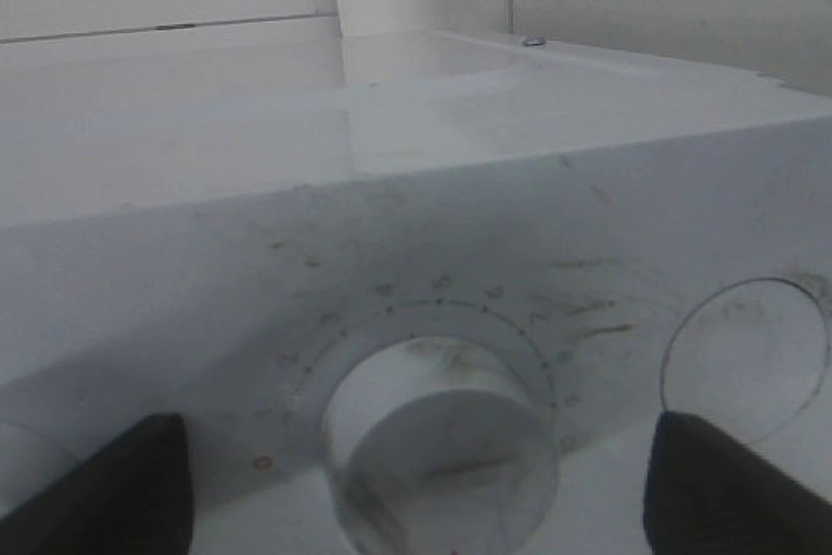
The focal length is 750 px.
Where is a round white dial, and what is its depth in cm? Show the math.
Pixel: (440, 446)
Edges: (328, 478), (552, 435)
Apparent span = √((552 - 328)² + (478 - 435)²) = 228 px
Real span ≈ 3.6 cm
Distance from the camera = focal length · real span / apparent span = 750 · 3.6 / 228 = 11.8 cm
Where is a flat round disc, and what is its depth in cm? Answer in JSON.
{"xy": [746, 357], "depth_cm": 14.4}
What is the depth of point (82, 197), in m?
0.117
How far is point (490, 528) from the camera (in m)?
0.123
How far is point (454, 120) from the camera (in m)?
0.154
